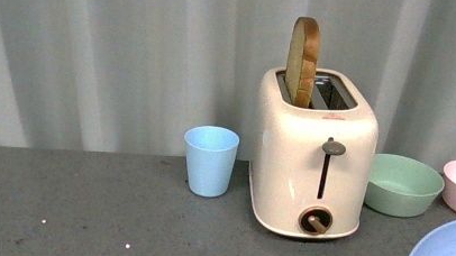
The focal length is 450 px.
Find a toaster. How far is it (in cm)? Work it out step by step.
Position in the image: (311, 158)
Edges: (256, 147), (372, 161)
Size in pixels = sqrt((372 - 256)^2 + (161 - 147)^2) = 117 px
Physical size: about 14.1 cm
Depth = focal length * physical size / size in pixels = 450 * 14.1 / 117 = 54.2 cm
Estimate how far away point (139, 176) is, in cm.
71.6
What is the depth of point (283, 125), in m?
0.508
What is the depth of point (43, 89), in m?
0.754
